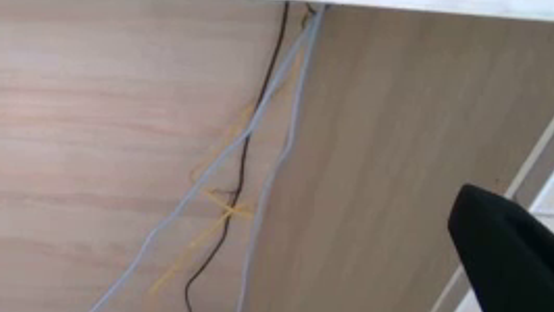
I'd like to know which is nearer the camera: point (34,204) or point (521,32).
Answer:
Point (521,32)
Give me the range from the camera to point (92,211). Measure in inches.
Answer:
43.2 inches
Camera-wise, point (190,136) or point (21,292), which is closer?
Answer:
Point (190,136)
Find which of point (155,123) and point (65,286) lies farther from the camera.
Answer:
Point (65,286)
Tell me how far it is between point (65,286) and point (21,292). Measure in inches.
Answer:
3.3 inches
